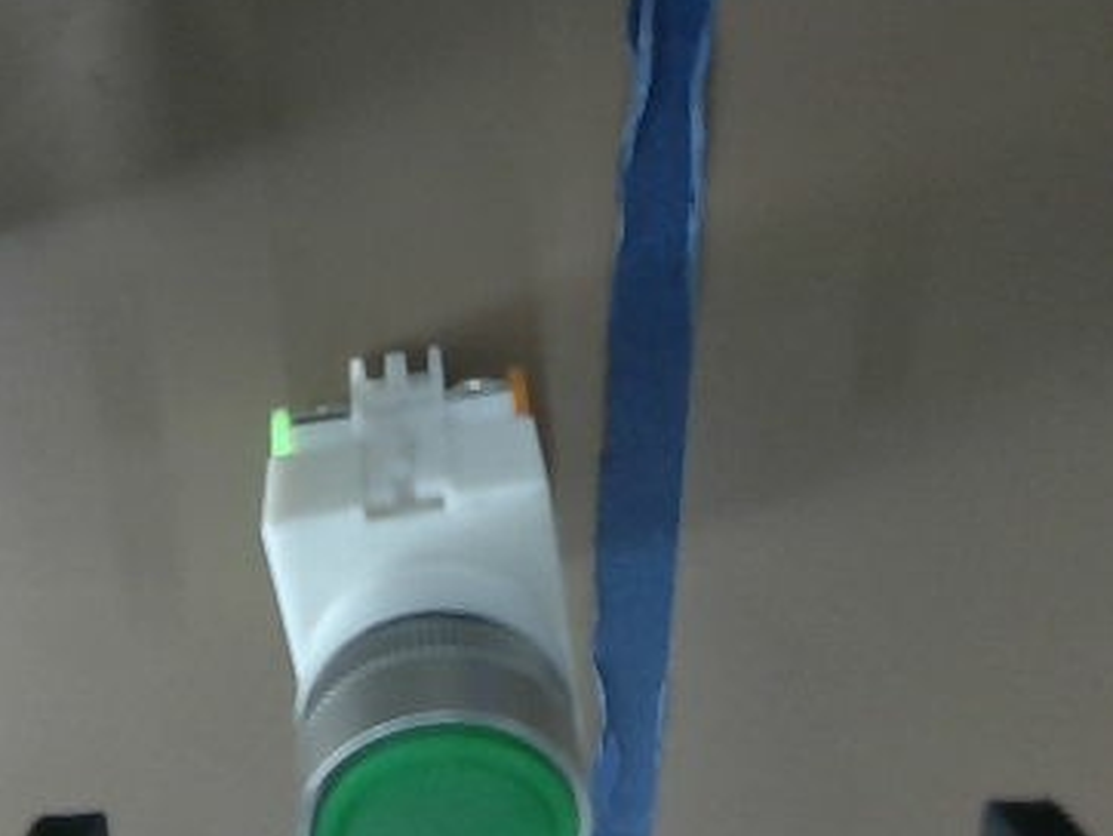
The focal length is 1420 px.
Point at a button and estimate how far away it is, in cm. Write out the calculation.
Pixel: (416, 653)
Edge pixels: (291, 658), (566, 628)
Span in pixels = √((566 − 291)² + (658 − 628)²) = 277 px
Real span ≈ 2.8 cm
Distance = focal length × real span ÷ span in pixels = 1420 × 2.8 ÷ 277 = 14.4 cm
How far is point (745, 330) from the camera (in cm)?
17.6
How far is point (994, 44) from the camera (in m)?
0.162
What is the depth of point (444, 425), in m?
0.160
